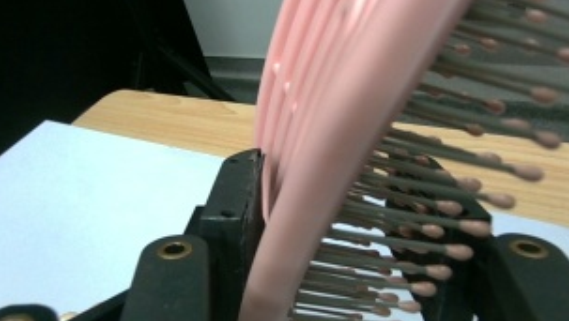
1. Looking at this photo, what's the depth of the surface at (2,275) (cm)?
31.0 centimeters
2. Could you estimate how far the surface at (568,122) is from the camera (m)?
1.156 meters
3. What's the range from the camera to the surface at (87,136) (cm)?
43.2 centimeters
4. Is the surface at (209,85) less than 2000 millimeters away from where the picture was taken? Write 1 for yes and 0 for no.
1
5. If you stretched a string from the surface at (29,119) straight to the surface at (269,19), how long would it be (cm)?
82.5 centimeters
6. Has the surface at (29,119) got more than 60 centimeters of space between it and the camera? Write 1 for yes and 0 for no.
1
